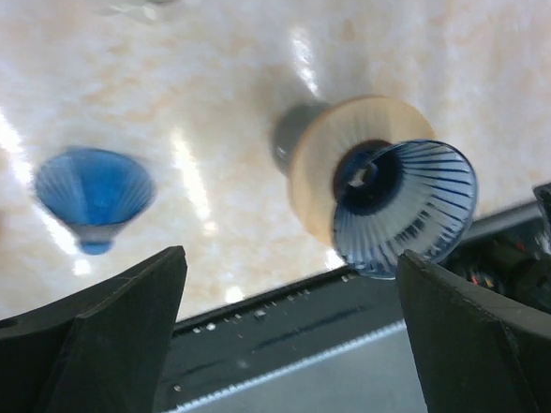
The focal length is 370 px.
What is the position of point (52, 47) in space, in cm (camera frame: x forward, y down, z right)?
(31.0, -13.3, -18.6)

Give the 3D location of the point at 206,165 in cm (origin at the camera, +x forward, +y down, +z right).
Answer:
(38.3, -4.3, -7.1)

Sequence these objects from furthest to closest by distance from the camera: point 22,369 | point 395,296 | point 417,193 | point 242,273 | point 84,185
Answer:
point 395,296 → point 242,273 → point 84,185 → point 417,193 → point 22,369

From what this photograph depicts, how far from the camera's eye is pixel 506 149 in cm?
47.4

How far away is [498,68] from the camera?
0.423 metres

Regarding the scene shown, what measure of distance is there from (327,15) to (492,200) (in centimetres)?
34.6

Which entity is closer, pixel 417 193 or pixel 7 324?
pixel 7 324

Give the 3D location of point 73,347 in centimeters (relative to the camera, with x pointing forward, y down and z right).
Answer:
(7.5, 2.9, -4.2)

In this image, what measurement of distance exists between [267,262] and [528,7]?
0.416 meters

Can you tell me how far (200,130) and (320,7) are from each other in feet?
0.543

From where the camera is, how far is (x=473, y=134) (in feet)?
1.480

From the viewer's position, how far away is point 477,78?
1.380 ft

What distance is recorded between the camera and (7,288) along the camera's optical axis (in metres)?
0.382

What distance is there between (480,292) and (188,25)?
324 mm

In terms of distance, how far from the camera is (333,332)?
0.518 metres

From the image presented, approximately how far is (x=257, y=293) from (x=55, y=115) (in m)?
0.291

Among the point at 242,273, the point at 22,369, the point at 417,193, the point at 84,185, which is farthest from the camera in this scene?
the point at 242,273

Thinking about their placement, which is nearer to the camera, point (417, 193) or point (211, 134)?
point (417, 193)

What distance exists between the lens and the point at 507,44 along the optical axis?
413mm

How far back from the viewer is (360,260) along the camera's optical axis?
0.753ft

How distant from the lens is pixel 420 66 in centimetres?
39.8

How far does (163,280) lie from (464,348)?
94 millimetres

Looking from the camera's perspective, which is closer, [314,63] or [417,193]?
[417,193]
